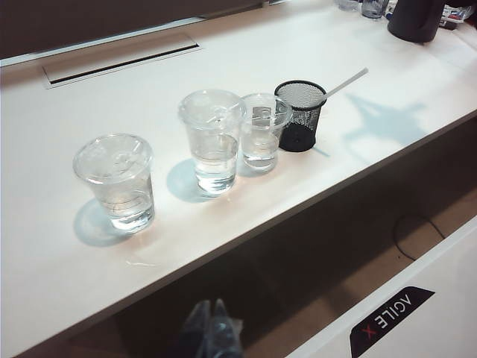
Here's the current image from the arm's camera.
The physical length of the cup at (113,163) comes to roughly 0.137 metres.
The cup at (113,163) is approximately 0.087 metres in width.
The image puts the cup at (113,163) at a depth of 0.430 metres.
